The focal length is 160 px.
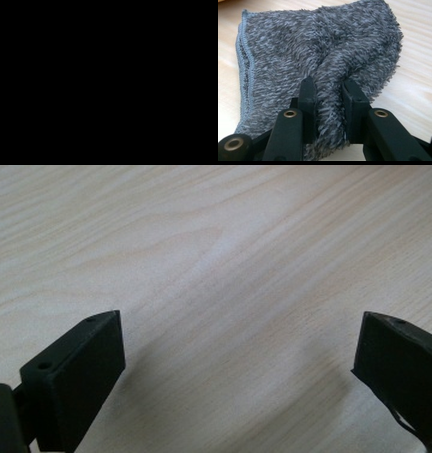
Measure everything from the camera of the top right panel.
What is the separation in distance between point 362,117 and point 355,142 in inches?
0.51

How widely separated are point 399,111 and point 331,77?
10.0 centimetres

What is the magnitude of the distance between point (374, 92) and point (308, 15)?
7.6cm

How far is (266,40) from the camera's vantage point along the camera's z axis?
0.388 ft

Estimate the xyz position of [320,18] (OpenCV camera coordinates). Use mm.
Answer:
(-4, -47, 117)

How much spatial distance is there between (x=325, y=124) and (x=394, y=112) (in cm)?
9.9

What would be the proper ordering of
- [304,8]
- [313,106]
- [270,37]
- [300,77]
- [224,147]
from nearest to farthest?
[224,147]
[313,106]
[300,77]
[270,37]
[304,8]

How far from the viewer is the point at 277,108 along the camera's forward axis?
94mm

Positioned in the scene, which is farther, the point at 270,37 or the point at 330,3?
the point at 330,3

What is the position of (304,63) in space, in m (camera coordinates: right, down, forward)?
(-0.013, -0.011, 0.097)

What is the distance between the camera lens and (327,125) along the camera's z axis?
0.263 ft

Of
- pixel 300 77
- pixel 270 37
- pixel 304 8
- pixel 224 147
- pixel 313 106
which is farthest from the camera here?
pixel 304 8

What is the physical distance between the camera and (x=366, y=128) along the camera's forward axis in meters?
0.07

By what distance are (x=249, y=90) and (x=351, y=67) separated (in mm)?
68

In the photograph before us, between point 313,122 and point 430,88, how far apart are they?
0.15 m

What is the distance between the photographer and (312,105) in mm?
71

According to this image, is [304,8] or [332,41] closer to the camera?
[332,41]

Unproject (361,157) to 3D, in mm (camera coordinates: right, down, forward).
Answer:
(30, 65, 133)

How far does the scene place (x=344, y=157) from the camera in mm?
132

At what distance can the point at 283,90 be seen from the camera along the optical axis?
0.10 m

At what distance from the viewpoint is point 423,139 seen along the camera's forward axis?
146 mm

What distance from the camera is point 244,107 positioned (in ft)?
0.33

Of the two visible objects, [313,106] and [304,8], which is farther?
[304,8]
